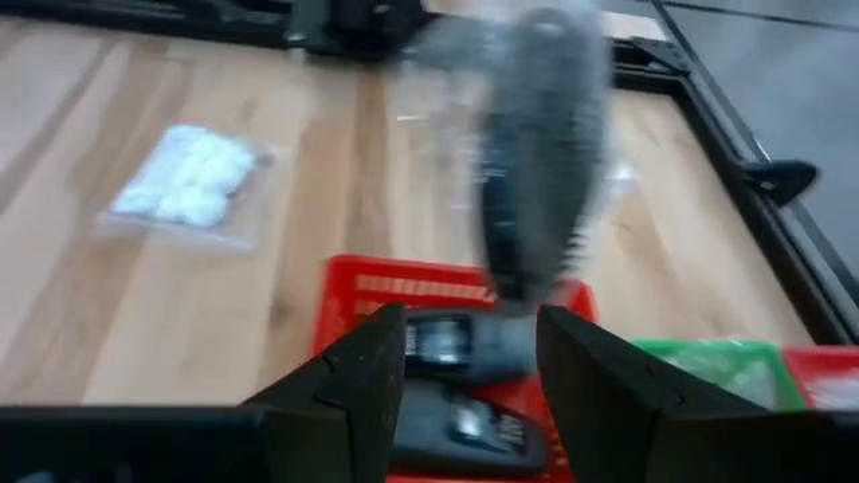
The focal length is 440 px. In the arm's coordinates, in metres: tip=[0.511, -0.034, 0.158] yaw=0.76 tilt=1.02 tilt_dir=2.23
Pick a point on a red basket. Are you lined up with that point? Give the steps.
Red basket: at (368, 282)
Where the gripper would land if it went straight down: (412, 438)
Error right in the image: about -0.028 m
Error up in the image: about 0.085 m
Image right, in the arm's axes = (cos(yaw), sin(yaw)) = (cos(0.76), sin(0.76)) = (0.725, 0.689)
Image up, in the arm's axes = (-sin(yaw), cos(yaw)) = (-0.689, 0.725)
Move = error right * image right + error up * image up = -0.028 * (0.725, 0.689) + 0.085 * (-0.689, 0.725) = (-0.079, 0.042) m
New position = tip + move = (0.511, -0.034) + (-0.079, 0.042) = (0.432, 0.008) m
Length of the move = sqrt((-0.079)^2 + 0.042^2) = 0.089 m
Lined up (within 0.02 m)? 0.089 >= 0.02, so no
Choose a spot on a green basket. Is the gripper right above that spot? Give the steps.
Green basket: at (722, 357)
Where the gripper would land if it went straight down: (412, 438)
Error right in the image: about 0.176 m
Error up in the image: about 0.047 m
Image right, in the arm's axes = (cos(yaw), sin(yaw)) = (cos(0.76), sin(0.76)) = (0.725, 0.689)
Image up, in the arm's axes = (-sin(yaw), cos(yaw)) = (-0.689, 0.725)
Move = error right * image right + error up * image up = 0.176 * (0.725, 0.689) + 0.047 * (-0.689, 0.725) = (0.095, 0.155) m
New position = tip + move = (0.511, -0.034) + (0.095, 0.155) = (0.606, 0.121) m
Length of the move = sqrt(0.095^2 + 0.155^2) = 0.182 m
Lined up (within 0.02 m)? 0.182 >= 0.02, so no
